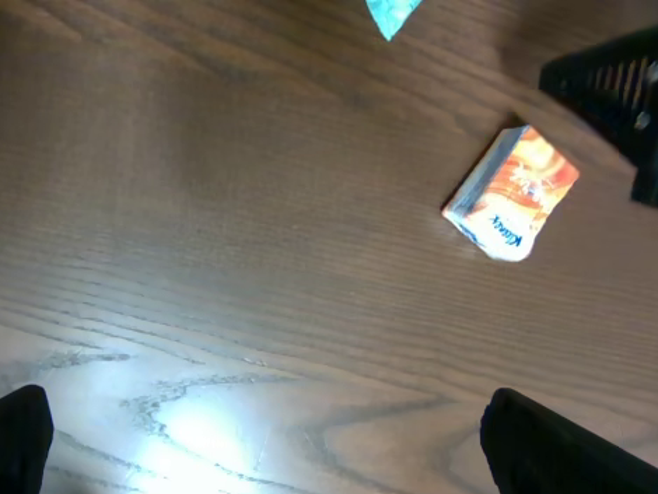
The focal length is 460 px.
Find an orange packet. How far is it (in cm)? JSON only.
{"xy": [513, 193], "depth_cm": 27.7}
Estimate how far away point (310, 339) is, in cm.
30.1
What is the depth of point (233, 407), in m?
0.296
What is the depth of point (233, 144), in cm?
28.3
